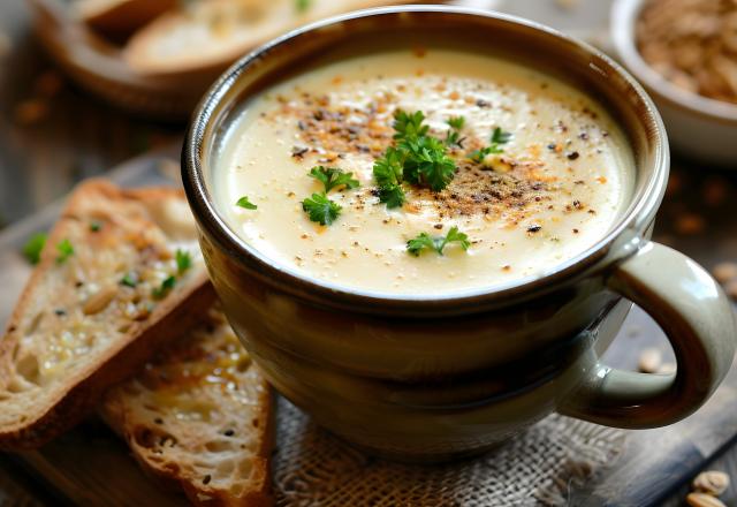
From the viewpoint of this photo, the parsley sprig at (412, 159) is 345 mm away.
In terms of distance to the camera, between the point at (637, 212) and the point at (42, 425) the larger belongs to the point at (42, 425).
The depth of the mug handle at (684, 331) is 305 mm.
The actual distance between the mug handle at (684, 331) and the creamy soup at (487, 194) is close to 63 mm.
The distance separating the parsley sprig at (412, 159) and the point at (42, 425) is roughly 122 mm.
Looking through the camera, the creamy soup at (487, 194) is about 342 mm away.
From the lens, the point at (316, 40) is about 377 mm away.
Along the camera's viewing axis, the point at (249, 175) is 350 mm out.
